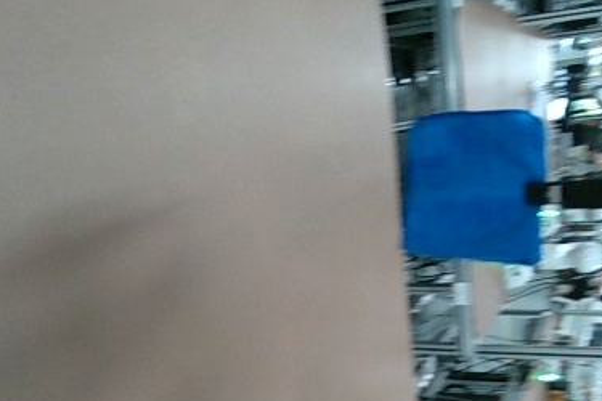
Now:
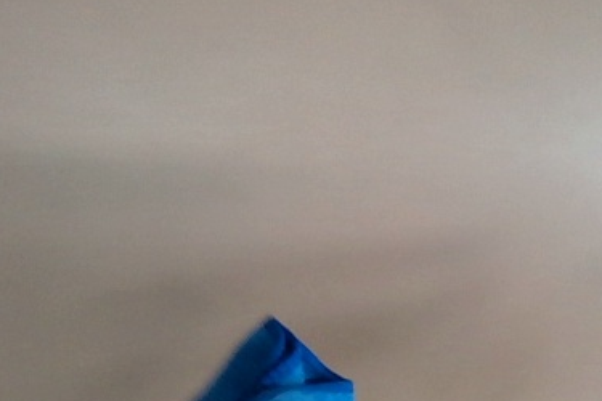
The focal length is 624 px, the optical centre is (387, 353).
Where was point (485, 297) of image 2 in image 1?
[72, 257]
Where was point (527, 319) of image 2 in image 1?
[155, 270]
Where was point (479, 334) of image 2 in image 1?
[79, 302]
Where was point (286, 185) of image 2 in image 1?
out of view
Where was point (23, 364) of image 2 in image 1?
out of view
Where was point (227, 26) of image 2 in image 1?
out of view
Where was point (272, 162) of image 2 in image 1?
out of view
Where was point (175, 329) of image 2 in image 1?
out of view
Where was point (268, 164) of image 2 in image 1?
out of view
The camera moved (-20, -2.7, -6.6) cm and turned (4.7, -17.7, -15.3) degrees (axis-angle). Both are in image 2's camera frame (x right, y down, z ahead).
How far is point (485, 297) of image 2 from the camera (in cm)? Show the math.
Match in image 1: (72, 257)
Lens distortion: small
With the camera's turn undone = (72, 257) rotated by (-4.7, 17.7, 15.3) degrees = (313, 268)
Parallax in x = 313 - 485 = -172 px
Pixels from centre = 313 - 387 = -74 px
Depth = (focal length * move right - pixels from centre * move ahead) / parallax = (624 * (-20) - (-74) * (-6.6)) / (-172) = (-12480 - 488.4) / (-172) = -12968.4 / (-172) = 75.4 cm
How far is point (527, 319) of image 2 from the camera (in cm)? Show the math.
Match in image 1: (155, 270)
Lens distortion: small
With the camera's turn undone = (155, 270) rotated by (-4.7, 17.7, 15.3) degrees = (378, 295)
Parallax in x = 378 - 527 = -149 px
Pixels from centre = 378 - 387 = -9 px
Depth = (focal length * move right - pixels from centre * move ahead) / parallax = (624 * (-20) - (-9) * (-6.6)) / (-149) = (-12480 - 59.4) / (-149) = -12539.4 / (-149) = 84.2 cm
